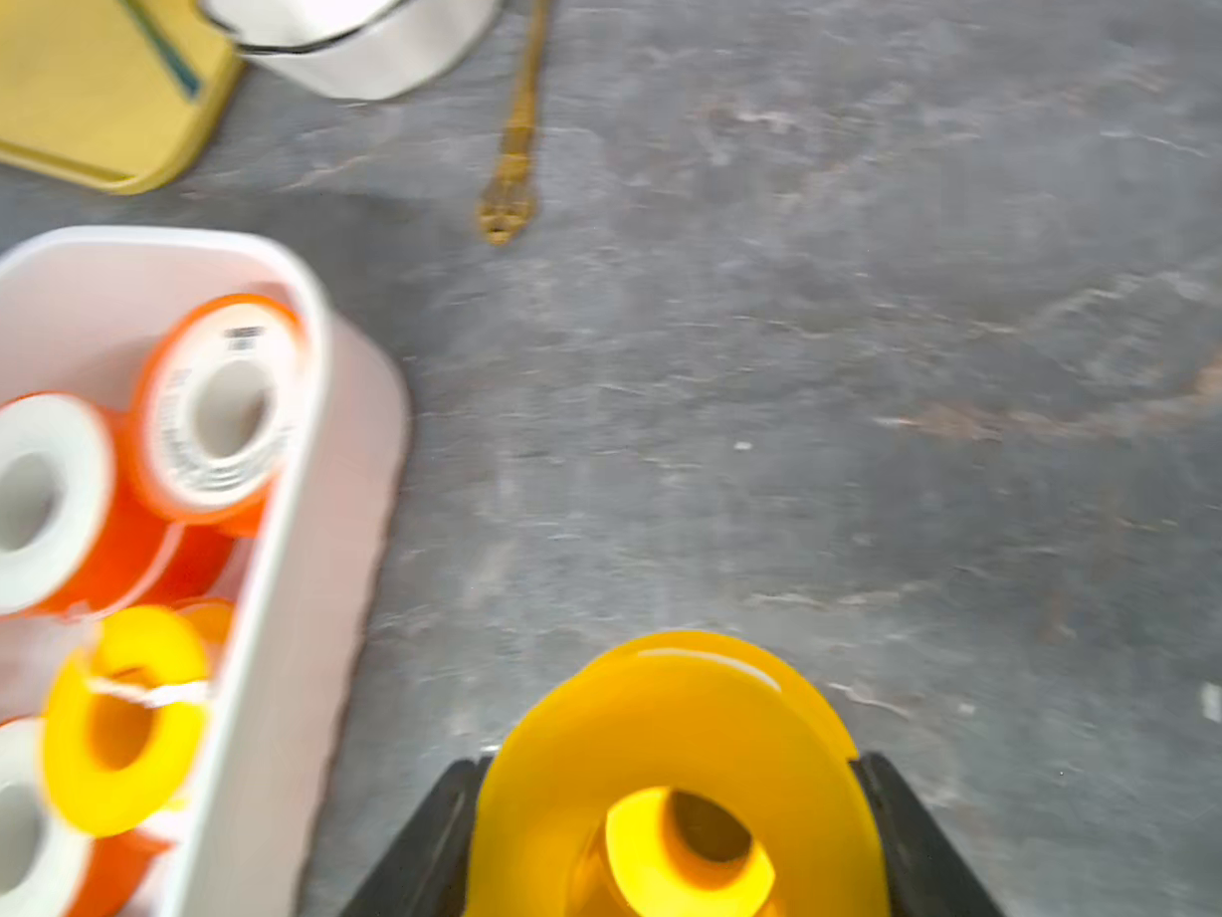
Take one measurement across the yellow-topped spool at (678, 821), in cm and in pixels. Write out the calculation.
True size ≈ 4.8 cm
Endpoints: (475, 821), (874, 821)
Size in pixels = 874 - 475 = 399 px
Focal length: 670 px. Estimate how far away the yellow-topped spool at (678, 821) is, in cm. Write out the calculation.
Distance = focal length * true size / size in pixels = 670 * 4.8 / 399 = 8.1 cm
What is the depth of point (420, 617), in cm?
23.6
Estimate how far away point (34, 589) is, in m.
0.210
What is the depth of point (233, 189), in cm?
31.1
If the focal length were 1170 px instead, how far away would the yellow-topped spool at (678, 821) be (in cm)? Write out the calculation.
Distance = focal length * true size / size in pixels = 1170 * 4.8 / 399 = 14.1 cm
